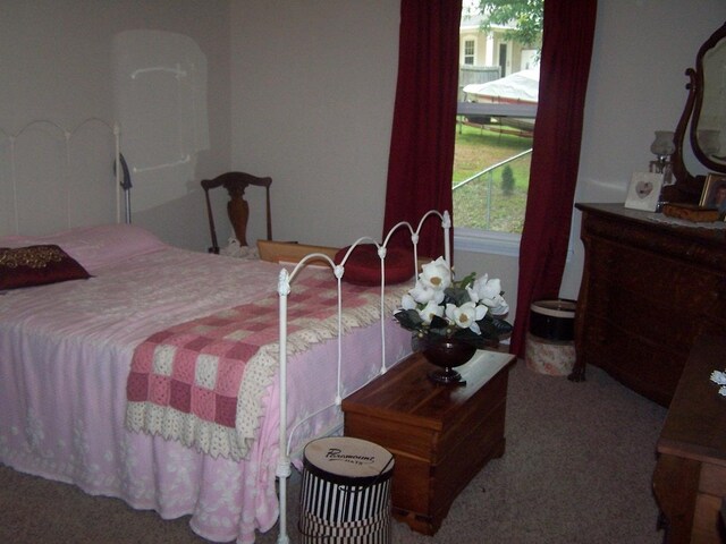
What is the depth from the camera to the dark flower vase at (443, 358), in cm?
247.3
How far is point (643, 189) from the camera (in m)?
3.533
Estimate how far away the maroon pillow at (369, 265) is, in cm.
300.6
